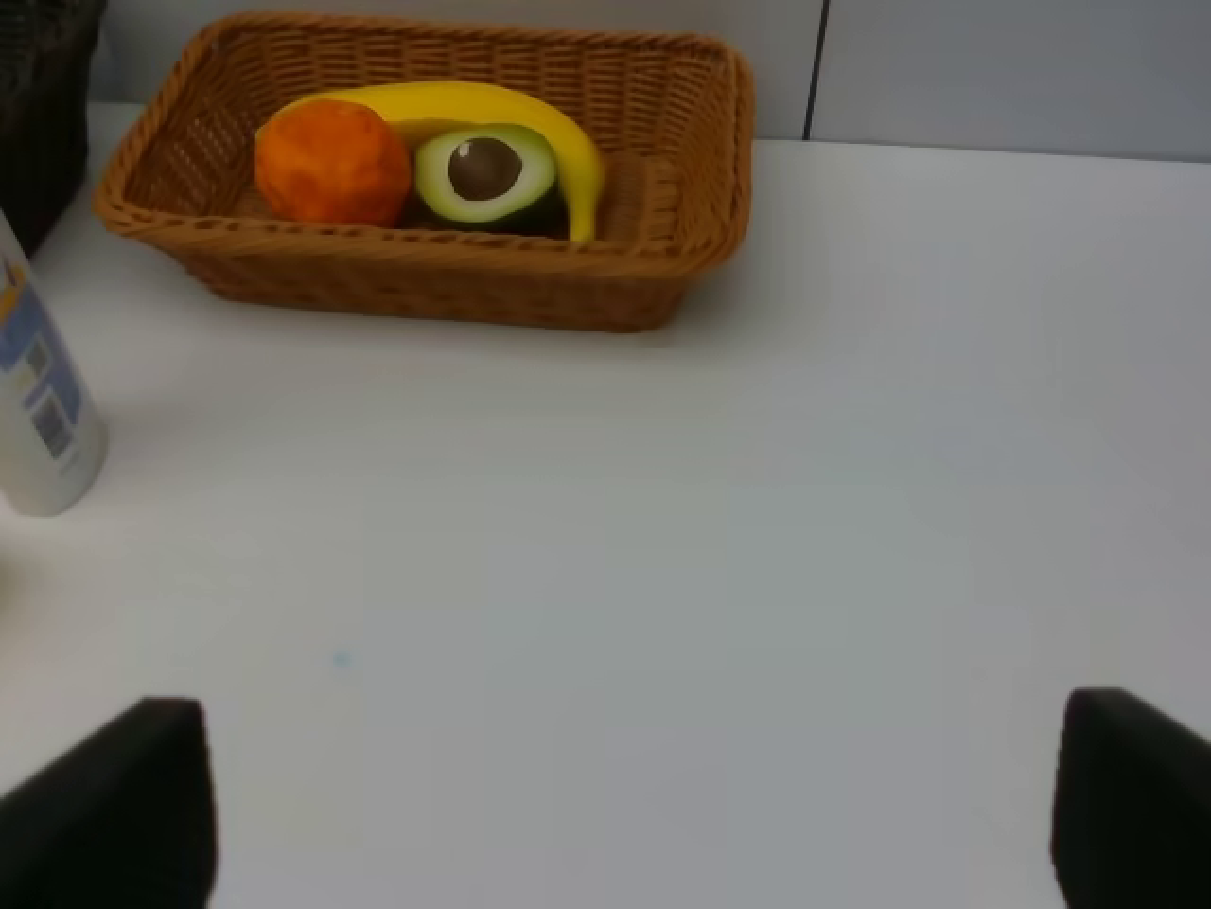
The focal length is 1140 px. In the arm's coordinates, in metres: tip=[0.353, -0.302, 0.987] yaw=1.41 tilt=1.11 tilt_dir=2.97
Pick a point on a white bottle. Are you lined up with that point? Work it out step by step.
White bottle: pixel (38, 406)
Going straight down, the gripper lands: below the picture
Error right in the picture: about -0.219 m
Error up in the picture: about 0.259 m
Picture right, in the arm's axes = (cos(yaw), sin(yaw)) = (cos(1.41), sin(1.41)) = (0.160, 0.987)
Picture up, in the arm's axes = (-sin(yaw), cos(yaw)) = (-0.987, 0.160)
Move = error right * picture right + error up * picture up = -0.219 * (0.160, 0.987) + 0.259 * (-0.987, 0.160) = (-0.291, -0.175) m
New position = tip + move = (0.353, -0.302) + (-0.291, -0.175) = (0.062, -0.477) m
Distance to move = sqrt((-0.291)^2 + (-0.175)^2) = 0.340 m
Lined up (within 0.02 m)? 0.340 >= 0.02, so no
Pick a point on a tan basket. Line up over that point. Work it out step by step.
Tan basket: pixel (438, 285)
Going straight down, the gripper lands: below the picture
Error right in the picture: about -0.073 m
Error up in the picture: about 0.356 m
Picture right, in the arm's axes = (cos(yaw), sin(yaw)) = (cos(1.41), sin(1.41)) = (0.160, 0.987)
Picture up, in the arm's axes = (-sin(yaw), cos(yaw)) = (-0.987, 0.160)
Move = error right * picture right + error up * picture up = -0.073 * (0.160, 0.987) + 0.356 * (-0.987, 0.160) = (-0.363, -0.015) m
New position = tip + move = (0.353, -0.302) + (-0.363, -0.015) = (-0.010, -0.317) m
Distance to move = sqrt((-0.363)^2 + (-0.015)^2) = 0.363 m
Lined up before moving (within 0.02 m)? 0.363 >= 0.02, so no
